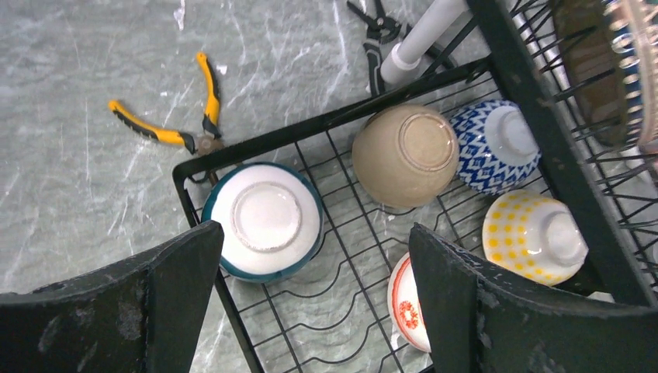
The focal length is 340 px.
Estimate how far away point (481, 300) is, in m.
0.080
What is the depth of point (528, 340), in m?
0.061
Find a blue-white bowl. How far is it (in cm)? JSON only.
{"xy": [499, 151], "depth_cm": 35.6}
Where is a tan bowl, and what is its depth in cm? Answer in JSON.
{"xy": [405, 147], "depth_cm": 31.8}
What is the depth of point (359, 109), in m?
0.332
